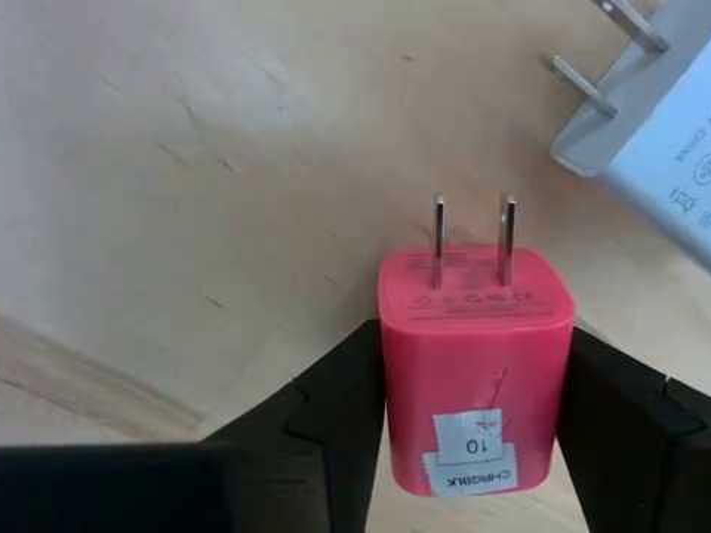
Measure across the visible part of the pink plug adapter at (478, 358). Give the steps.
Physical size ≈ 4.9 cm
Endpoints: (472, 246), (486, 494)
Size in pixels = sqrt((486 - 472)^2 + (494 - 246)^2) = 248 px
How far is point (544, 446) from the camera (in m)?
0.089
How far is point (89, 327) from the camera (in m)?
0.105
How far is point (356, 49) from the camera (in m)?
0.089
